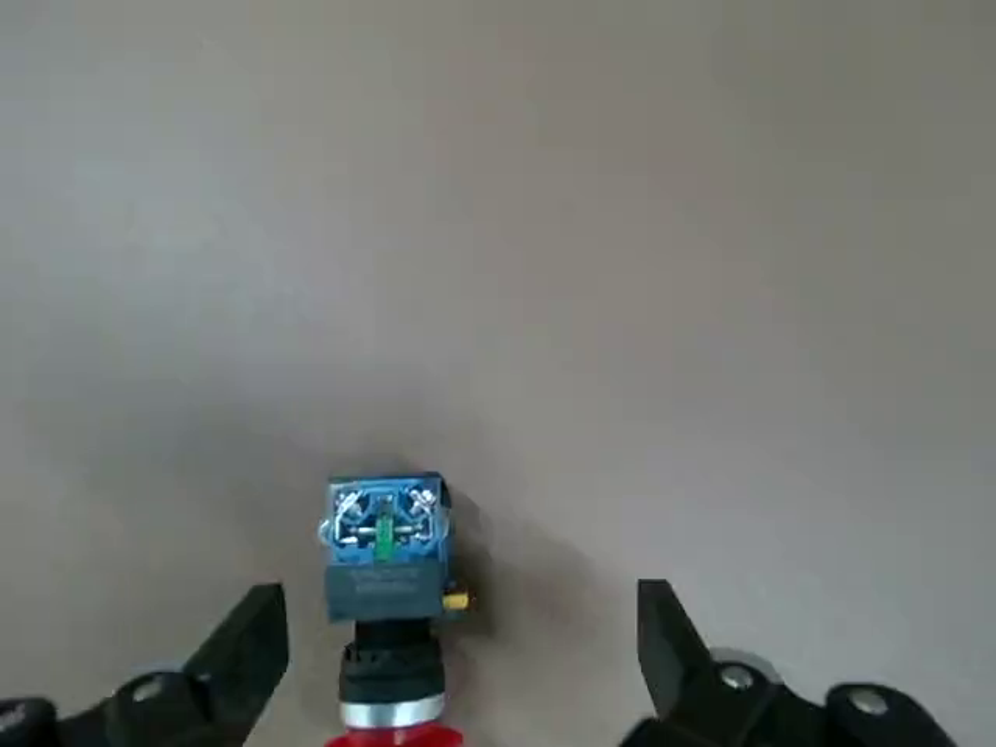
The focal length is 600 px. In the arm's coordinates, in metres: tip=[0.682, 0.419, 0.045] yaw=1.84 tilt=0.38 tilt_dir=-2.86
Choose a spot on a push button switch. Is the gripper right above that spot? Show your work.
Push button switch: at (385, 599)
Going straight down, the gripper lands at: (467, 587)
Offset right in the picture ≈ -0.019 m
Offset up in the picture ≈ -0.002 m
Picture right, in the arm's axes = (cos(yaw), sin(yaw)) = (cos(1.84), sin(1.84)) = (-0.266, 0.964)
Picture up, in the arm's axes = (-sin(yaw), cos(yaw)) = (-0.964, -0.266)
Move = offset right × picture right + offset up × picture up = -0.019 × (-0.266, 0.964) + (-0.002) × (-0.964, -0.266) = (0.007, -0.018) m
New position = tip + move = (0.682, 0.419) + (0.007, -0.018) = (0.689, 0.401) m
Distance to move = √(0.007² + (-0.018)²) = 0.019 m
Lined up (within 0.02 m)? 0.019 < 0.02, so yes
